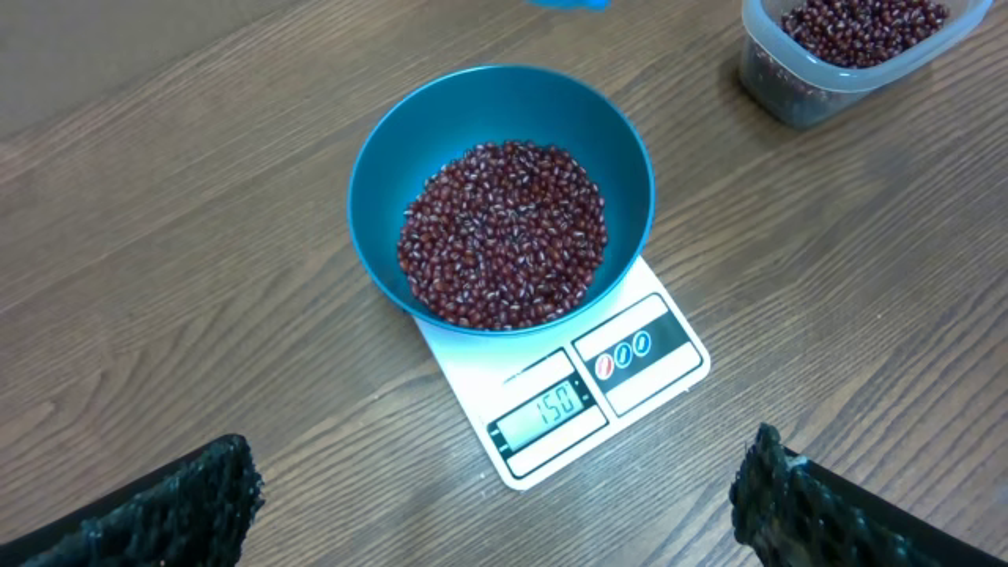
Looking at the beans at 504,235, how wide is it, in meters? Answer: I'd say 0.129 m.
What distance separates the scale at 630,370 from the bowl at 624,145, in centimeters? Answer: Estimated: 13.8 cm.
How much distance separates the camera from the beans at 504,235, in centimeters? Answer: It's 32.1 cm away.
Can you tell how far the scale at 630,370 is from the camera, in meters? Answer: I'd estimate 0.324 m.
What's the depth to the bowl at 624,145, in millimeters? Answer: Roughly 295 mm from the viewpoint.
